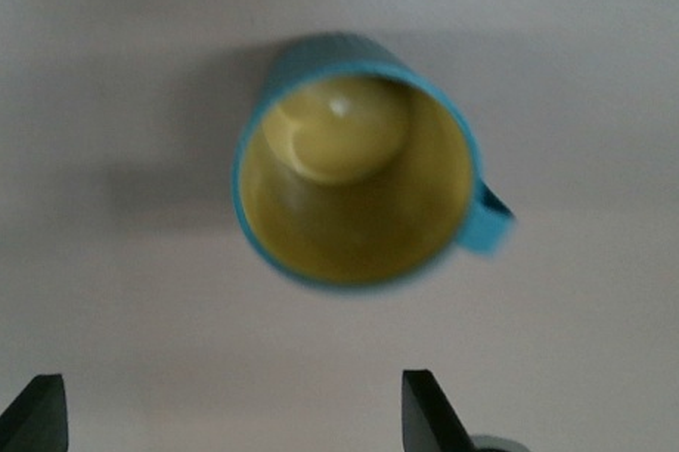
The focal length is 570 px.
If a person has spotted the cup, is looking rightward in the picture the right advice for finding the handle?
yes
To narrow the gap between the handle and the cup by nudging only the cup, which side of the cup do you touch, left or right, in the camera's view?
left
